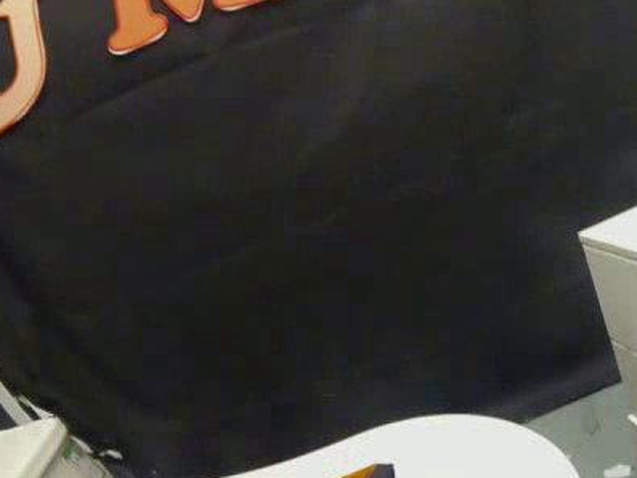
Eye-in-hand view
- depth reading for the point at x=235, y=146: 39.4 in.
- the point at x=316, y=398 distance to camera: 46.8 in.
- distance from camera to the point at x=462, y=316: 43.8 in.
